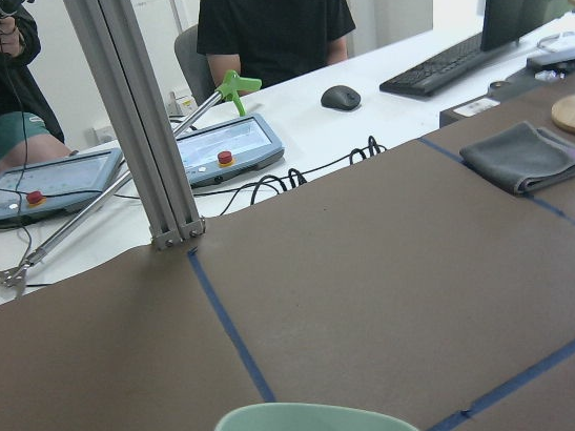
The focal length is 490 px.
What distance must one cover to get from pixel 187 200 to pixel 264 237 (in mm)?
107

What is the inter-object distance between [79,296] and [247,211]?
0.789 ft

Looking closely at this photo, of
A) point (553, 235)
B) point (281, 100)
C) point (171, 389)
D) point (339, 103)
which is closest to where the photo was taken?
point (171, 389)

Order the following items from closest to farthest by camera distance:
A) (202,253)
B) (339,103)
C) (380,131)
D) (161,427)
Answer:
(161,427)
(202,253)
(380,131)
(339,103)

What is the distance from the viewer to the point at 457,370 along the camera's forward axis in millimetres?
422

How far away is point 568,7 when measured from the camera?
1.054 m

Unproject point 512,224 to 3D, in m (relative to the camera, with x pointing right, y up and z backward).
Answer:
(0.263, -0.011, -0.575)

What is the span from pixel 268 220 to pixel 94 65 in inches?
11.09

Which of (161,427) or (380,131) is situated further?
(380,131)

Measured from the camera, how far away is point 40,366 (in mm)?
498

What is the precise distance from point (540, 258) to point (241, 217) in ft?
1.209

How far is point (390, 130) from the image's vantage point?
1045 millimetres

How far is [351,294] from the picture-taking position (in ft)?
1.697

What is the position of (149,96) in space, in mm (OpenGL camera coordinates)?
(-152, 131, -539)

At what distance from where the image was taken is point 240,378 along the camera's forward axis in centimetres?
44.8

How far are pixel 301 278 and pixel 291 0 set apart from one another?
4.004 feet

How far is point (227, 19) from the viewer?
1494 mm

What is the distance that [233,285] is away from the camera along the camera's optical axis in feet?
1.829

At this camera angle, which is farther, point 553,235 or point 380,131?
point 380,131

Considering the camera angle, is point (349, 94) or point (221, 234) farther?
point (349, 94)

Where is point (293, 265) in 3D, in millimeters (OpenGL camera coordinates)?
(7, -59, -572)

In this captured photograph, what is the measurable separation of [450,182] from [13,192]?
87.2 cm

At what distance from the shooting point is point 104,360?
1.613 feet
